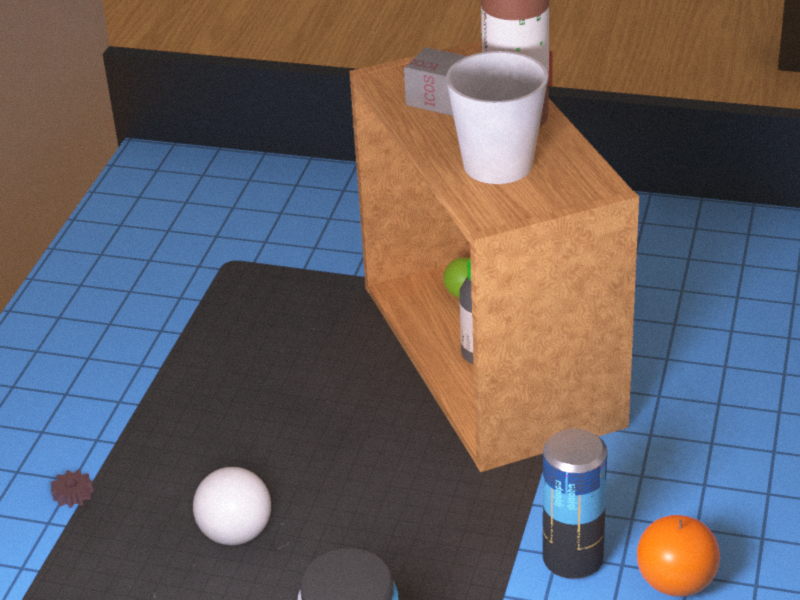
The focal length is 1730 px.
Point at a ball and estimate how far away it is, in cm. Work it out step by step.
Location: (232, 506)
Opposite edges: (204, 533), (259, 478)
Apparent span = √((259 - 204)² + (533 - 478)²) = 78 px
Real span ≈ 6.8 cm
Depth = focal length × real span / apparent span = 1730 × 6.8 / 78 = 150.8 cm
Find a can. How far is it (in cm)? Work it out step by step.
Location: (574, 503)
Opposite edges: (543, 504), (605, 504)
Apparent span = 605 - 543 = 62 px
Real span ≈ 5.2 cm
Depth = focal length × real span / apparent span = 1730 × 5.2 / 62 = 145.1 cm
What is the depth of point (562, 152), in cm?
154.9
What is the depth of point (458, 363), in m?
1.720
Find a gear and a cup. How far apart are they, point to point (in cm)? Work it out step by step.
Gear: pixel (72, 488), depth ≈ 159.7 cm
Cup: pixel (497, 125), depth ≈ 146.6 cm
Gap across the image ≈ 50.1 cm
Depth gap = 159.7 - 146.6 = 13.1 cm
Distance = √(gap across the image² + depth gap²) = √(50.1² + 13.1²) = 51.8 cm
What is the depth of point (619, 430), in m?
1.646
